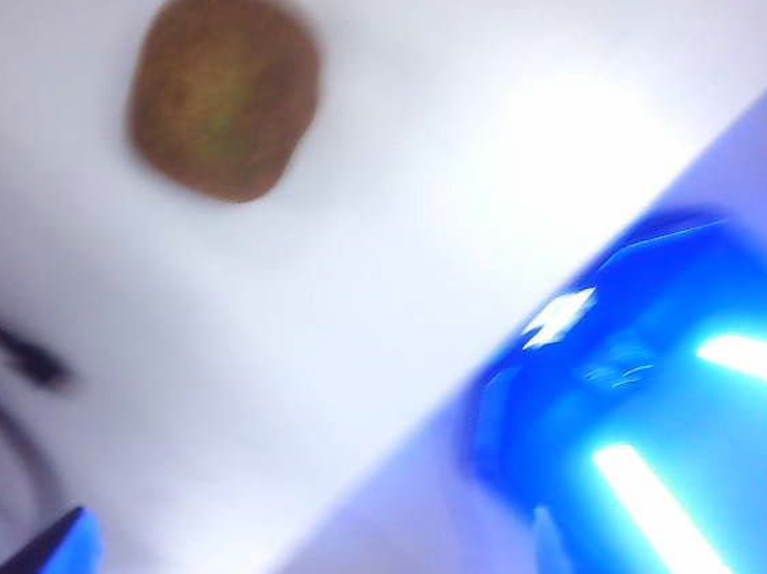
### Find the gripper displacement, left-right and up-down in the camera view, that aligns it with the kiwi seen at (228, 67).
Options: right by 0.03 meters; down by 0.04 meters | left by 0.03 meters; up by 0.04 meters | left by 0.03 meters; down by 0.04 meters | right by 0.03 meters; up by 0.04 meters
left by 0.03 meters; up by 0.04 meters

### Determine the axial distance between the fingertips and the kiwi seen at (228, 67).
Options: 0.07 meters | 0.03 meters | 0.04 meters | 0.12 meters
0.12 meters

